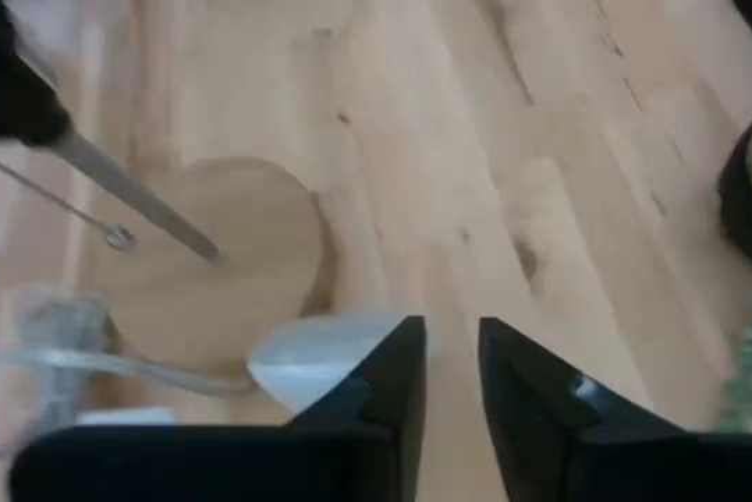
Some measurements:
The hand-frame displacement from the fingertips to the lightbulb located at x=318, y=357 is 5.2 centimeters left, 5.6 centimeters down and 7.2 centimeters forward.
